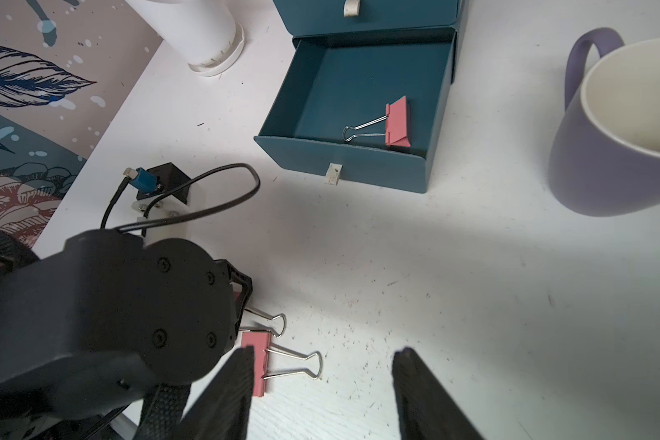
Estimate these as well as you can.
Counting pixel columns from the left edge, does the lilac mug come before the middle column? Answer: no
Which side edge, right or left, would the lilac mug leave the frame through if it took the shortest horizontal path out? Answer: right
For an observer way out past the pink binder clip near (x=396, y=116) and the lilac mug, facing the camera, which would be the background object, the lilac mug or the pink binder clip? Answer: the lilac mug
